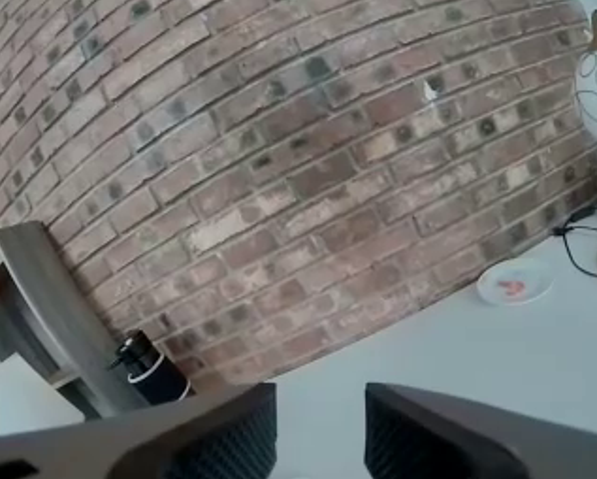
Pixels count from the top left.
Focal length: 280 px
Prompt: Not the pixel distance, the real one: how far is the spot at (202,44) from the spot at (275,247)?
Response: 40.6 centimetres

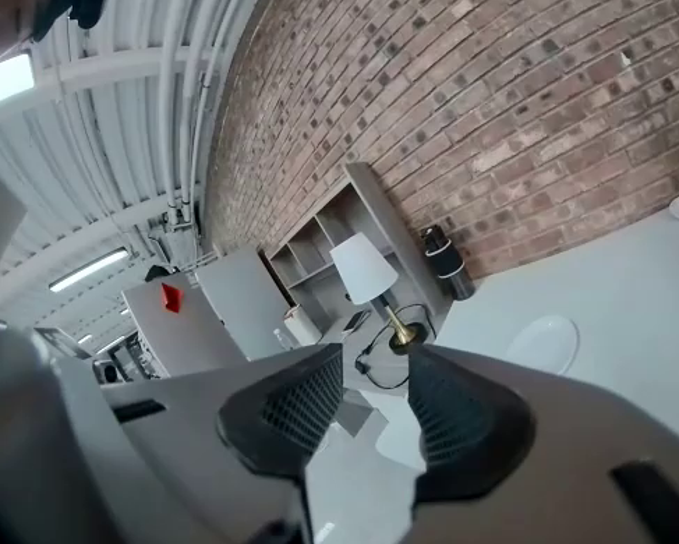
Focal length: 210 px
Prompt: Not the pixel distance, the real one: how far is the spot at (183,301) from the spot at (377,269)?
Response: 132.9 centimetres

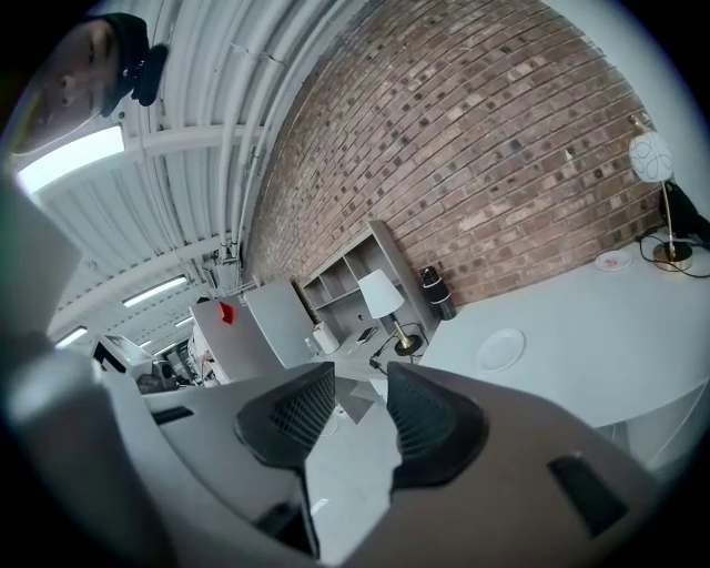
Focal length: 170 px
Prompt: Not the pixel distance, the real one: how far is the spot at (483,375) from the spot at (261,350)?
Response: 156.2 centimetres

